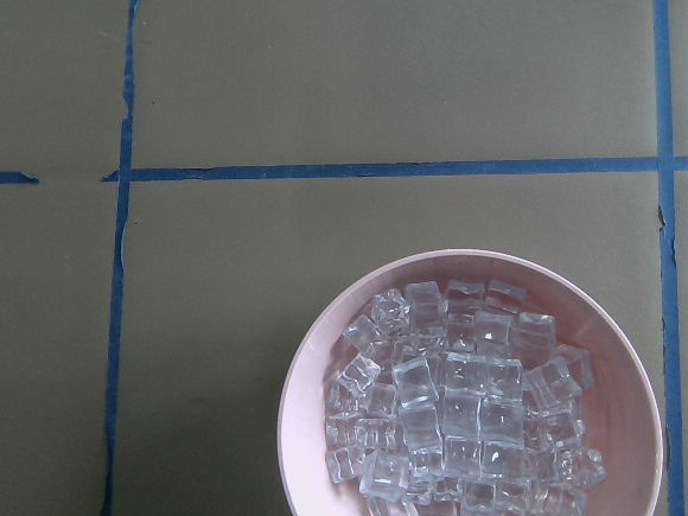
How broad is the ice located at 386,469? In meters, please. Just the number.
0.03
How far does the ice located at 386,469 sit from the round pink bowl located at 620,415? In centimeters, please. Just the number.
14
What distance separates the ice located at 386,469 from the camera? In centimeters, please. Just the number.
34
